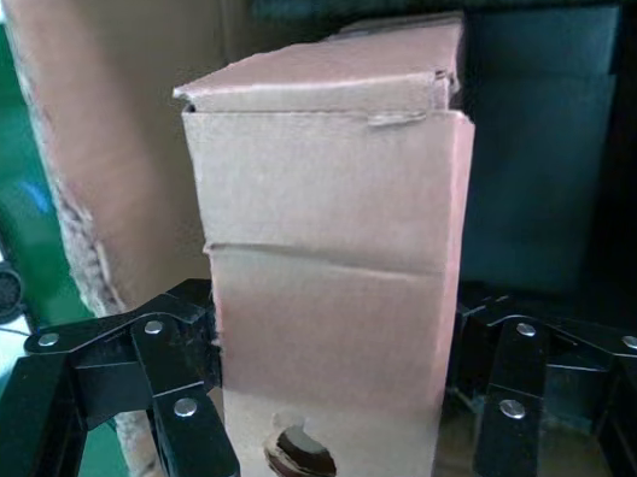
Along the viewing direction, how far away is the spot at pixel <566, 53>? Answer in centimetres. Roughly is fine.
Estimated at 34 centimetres.
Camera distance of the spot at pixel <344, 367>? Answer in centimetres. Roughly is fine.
Depth: 13 centimetres.
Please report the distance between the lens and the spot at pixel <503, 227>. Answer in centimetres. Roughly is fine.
39 centimetres or so.
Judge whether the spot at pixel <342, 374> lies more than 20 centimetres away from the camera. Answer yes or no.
no
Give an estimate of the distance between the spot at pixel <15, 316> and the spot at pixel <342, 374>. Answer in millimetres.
About 1775 millimetres apart.
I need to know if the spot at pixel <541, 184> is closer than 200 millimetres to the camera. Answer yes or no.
no
